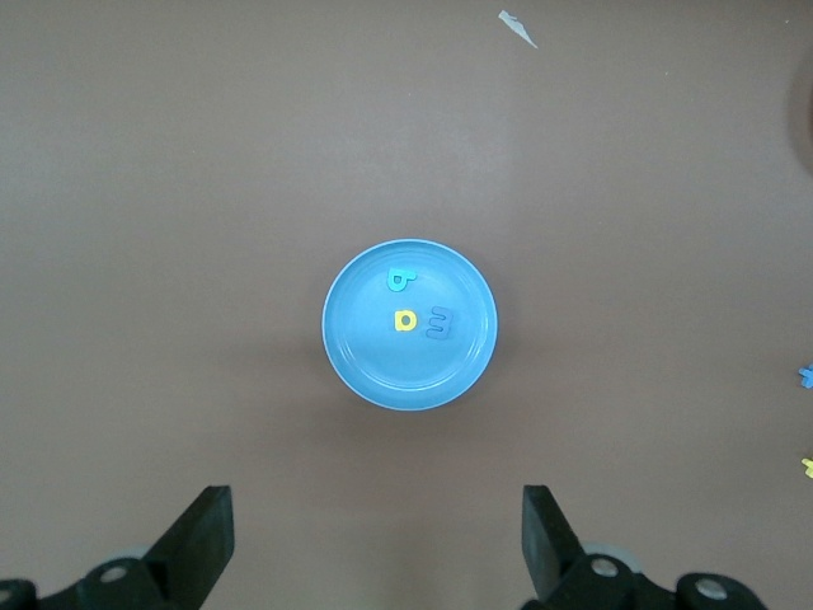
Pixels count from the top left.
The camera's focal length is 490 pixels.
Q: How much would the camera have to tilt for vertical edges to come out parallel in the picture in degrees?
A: 82 deg
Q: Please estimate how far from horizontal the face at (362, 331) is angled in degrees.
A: 7 deg
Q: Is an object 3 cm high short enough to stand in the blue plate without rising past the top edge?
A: No
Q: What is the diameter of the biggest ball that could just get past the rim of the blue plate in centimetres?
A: 18 cm
